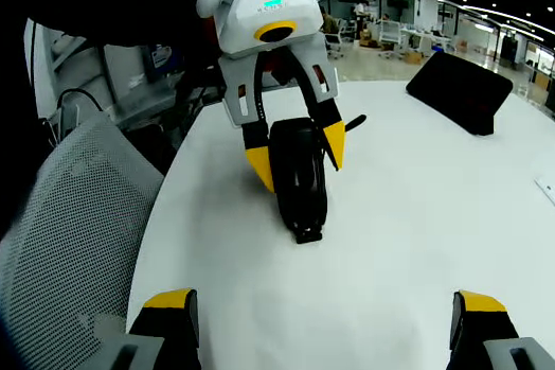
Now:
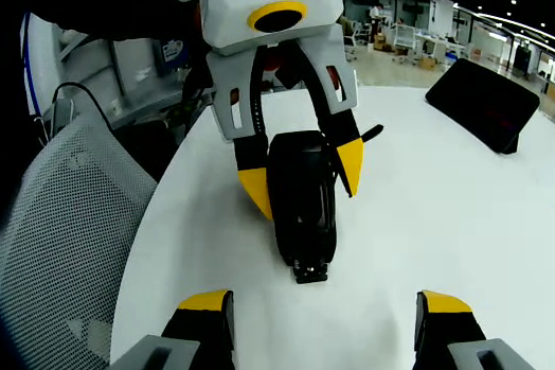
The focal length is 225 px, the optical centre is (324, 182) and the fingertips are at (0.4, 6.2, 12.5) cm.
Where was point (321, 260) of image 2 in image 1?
[316, 221]
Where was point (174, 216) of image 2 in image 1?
[183, 205]
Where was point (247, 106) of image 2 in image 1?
[252, 98]
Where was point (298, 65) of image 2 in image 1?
[290, 65]
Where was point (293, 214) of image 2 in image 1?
[291, 178]
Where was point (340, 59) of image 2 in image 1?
[323, 59]
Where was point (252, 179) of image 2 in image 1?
[257, 156]
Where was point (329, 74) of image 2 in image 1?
[315, 72]
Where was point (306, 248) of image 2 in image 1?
[302, 210]
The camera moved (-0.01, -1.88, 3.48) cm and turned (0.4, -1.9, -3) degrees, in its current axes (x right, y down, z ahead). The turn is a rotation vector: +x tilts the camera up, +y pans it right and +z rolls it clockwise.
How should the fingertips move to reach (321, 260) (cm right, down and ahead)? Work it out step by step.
In image 1: (316, 221)
Lens distortion: small
Corrected for the turn = (316, 221) rotated by (-0.4, 1.9, 3) degrees = (321, 222)
Disparity in y = 222 − 260 = -38 px
Pixels from centre = 222 − 182 = 40 px
Depth = (focal length × move down − pixels from centre × move ahead) / disparity = (225 × (-1.88) − 40 × 3.48) / (-38) = (-423 − 139.2) / (-38) = -562.2 / (-38) = 14.8 cm
Right of the camera ≈ -0.2 cm
Down from the camera ≈ 5.3 cm
Offset = (right, down, depth) − fingertips = (-0.2, 5.3, 14.8) − (0.4, 6.2, 12.5) = (-0.6, -0.9, 2.3) cm
Would closing now pinch that exact spot? no
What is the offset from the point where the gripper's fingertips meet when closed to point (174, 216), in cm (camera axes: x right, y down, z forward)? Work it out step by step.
In image 1: (183, 205)
Lens distortion: too large to triangulate
Depth ≈ 21.2 cm
Right of the camera ≈ -17.0 cm
Down from the camera ≈ 3.9 cm
Offset = (right, down, depth) − fingertips = (-17.0, 3.9, 21.2) − (0.4, 6.2, 12.5) = (-17.4, -2.3, 8.7) cm
Would closing now pinch that exact spot? no
